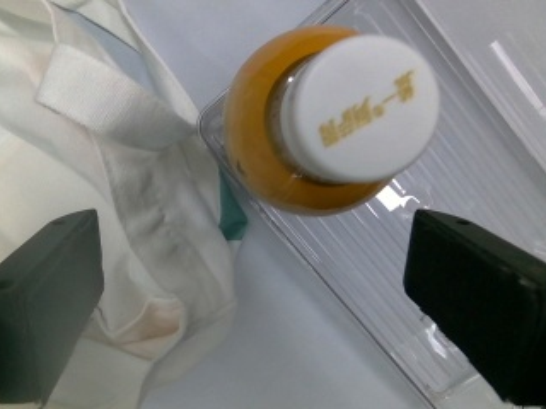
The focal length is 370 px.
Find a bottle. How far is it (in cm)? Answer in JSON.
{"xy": [331, 106], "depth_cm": 7.4}
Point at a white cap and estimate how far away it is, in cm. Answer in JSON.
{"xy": [359, 106], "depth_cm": 7.3}
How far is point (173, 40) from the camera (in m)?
0.240
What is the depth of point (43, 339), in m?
0.069
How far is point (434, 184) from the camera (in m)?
0.246
